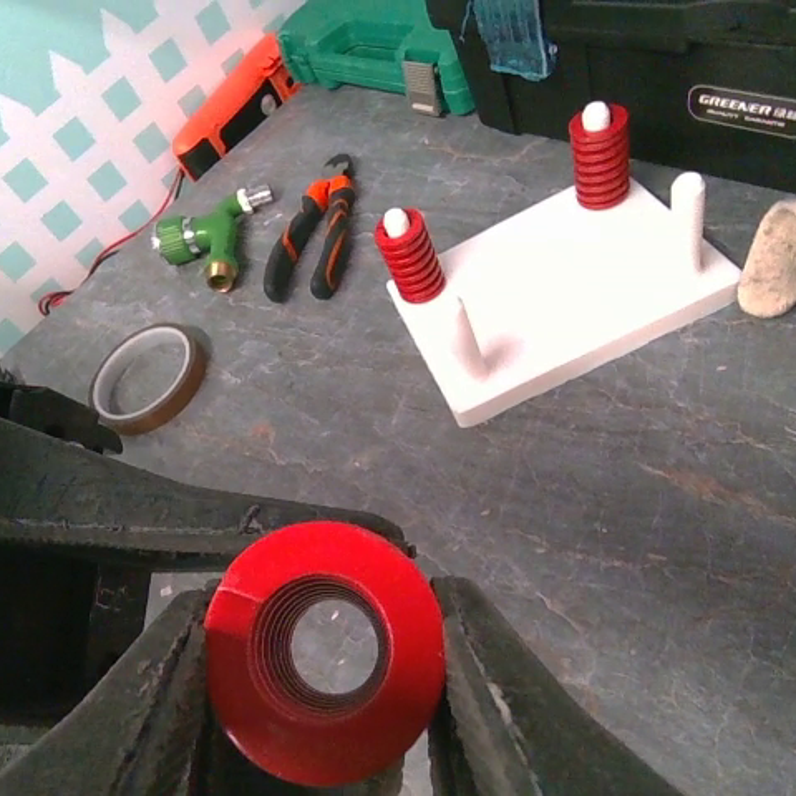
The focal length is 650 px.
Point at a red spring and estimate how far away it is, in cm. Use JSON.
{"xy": [601, 153], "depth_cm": 34.3}
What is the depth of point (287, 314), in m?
0.457
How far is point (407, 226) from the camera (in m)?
0.358
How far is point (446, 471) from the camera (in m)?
0.337
